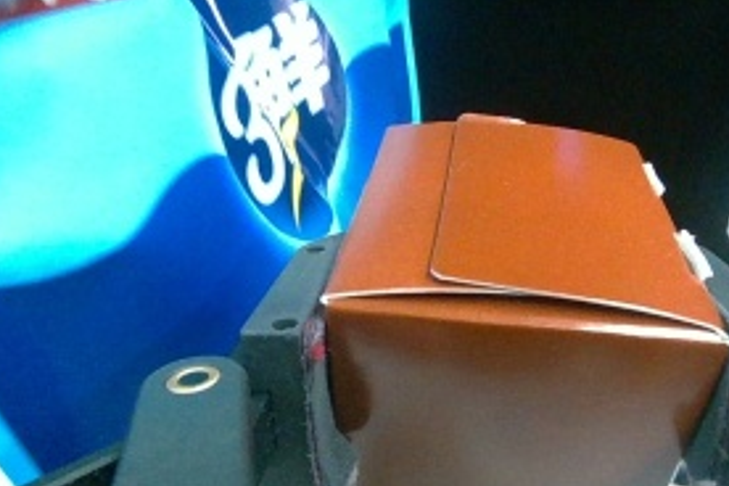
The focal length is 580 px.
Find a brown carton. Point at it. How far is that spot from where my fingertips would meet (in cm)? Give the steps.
Where the fingertips would meet: at (492, 297), depth ~ 11.4 cm
Brown carton: at (526, 339), depth ~ 7.2 cm
Ahead = object depth - fingertip depth = 7.2 - 11.4 = -4.2 cm
Right of the fingertips ~ 0.1 cm
Down from the fingertips ~ 0.3 cm
Total distance = sqrt(ahead**2 + right**2 + down**2) = sqrt((-4.2)**2 + 0.1**2 + 0.3**2) = 4.2 cm
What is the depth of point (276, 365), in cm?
7.2
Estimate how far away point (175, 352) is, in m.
0.097
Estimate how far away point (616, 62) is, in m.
0.887
